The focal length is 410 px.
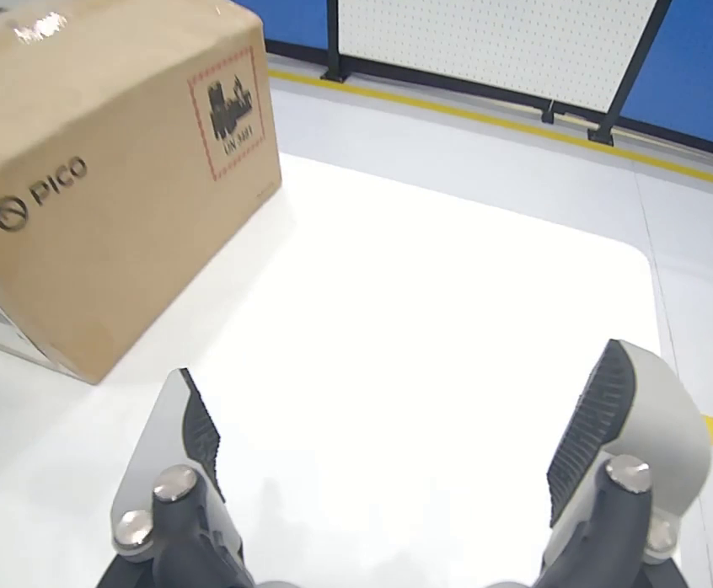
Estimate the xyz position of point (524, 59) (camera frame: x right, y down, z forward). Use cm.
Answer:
(81.9, -115.5, 200.7)

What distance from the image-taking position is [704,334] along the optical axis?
114.3cm

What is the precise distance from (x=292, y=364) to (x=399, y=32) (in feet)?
7.454

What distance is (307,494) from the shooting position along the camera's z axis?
0.888 ft

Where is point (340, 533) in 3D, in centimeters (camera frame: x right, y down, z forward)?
(-1.2, 15.7, 25.3)

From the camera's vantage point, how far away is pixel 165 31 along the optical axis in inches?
13.60

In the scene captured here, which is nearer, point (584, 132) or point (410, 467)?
point (410, 467)

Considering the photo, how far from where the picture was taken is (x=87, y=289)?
0.298m

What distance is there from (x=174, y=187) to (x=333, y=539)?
0.289m

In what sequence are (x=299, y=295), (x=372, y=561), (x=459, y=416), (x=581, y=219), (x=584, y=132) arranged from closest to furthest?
(x=372, y=561) < (x=459, y=416) < (x=299, y=295) < (x=581, y=219) < (x=584, y=132)

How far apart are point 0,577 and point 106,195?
0.791ft

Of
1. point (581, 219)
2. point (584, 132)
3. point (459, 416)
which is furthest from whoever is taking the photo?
point (584, 132)

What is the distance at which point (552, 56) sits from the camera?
6.409ft

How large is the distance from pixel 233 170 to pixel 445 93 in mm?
2192

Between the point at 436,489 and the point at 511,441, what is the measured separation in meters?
0.069

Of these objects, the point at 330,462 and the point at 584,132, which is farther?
the point at 584,132

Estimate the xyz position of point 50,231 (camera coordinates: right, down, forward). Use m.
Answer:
(-0.182, -0.035, 0.264)

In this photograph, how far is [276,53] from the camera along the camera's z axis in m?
2.435

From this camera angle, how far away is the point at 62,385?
1.075 feet

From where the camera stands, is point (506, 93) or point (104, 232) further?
point (506, 93)

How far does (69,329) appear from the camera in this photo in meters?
0.295

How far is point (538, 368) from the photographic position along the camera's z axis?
331mm

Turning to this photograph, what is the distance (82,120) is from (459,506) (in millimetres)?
336
